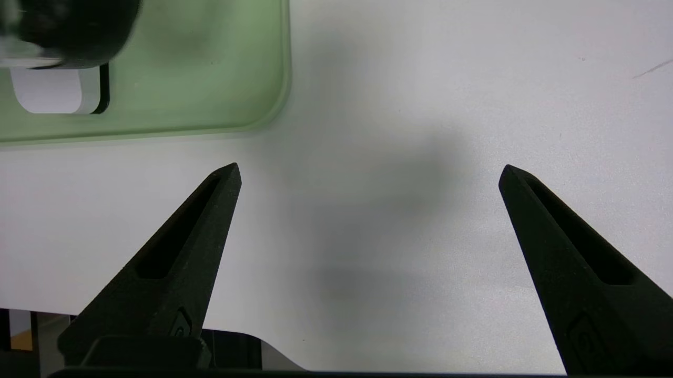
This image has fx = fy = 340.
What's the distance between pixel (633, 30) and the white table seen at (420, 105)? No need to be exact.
~0.11 m
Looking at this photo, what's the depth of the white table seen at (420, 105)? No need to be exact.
~0.20 m
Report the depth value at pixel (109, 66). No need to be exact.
~0.25 m
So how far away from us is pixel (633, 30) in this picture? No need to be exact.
~0.18 m
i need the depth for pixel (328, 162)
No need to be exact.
~0.22 m
